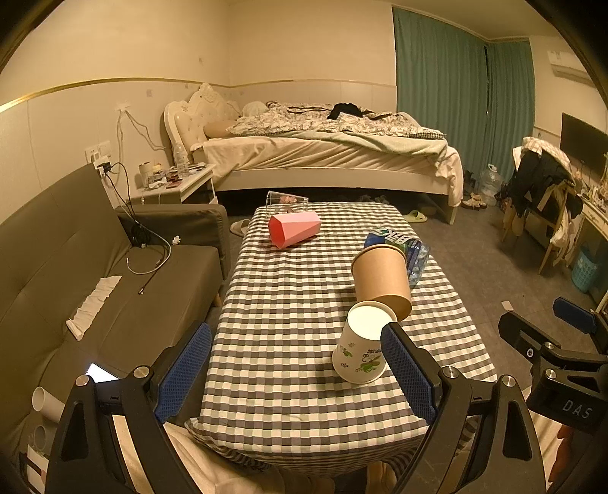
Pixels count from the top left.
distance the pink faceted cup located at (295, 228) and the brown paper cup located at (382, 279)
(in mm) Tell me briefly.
214 millimetres or so.

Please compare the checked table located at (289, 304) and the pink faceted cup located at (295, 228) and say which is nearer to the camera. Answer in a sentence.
Pretty sure it's the checked table.

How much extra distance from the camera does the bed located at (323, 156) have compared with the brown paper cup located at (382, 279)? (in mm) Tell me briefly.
Approximately 1105 millimetres.

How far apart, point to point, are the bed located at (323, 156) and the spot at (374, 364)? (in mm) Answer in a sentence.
It's about 1403 millimetres.

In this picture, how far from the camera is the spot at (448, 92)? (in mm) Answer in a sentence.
It's roughly 2042 millimetres from the lens.

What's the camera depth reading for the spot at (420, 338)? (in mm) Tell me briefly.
Estimated at 281 millimetres.

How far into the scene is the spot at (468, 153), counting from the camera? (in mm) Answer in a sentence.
I'd estimate 2477 millimetres.

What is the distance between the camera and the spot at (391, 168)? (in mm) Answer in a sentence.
That's 1383 millimetres.

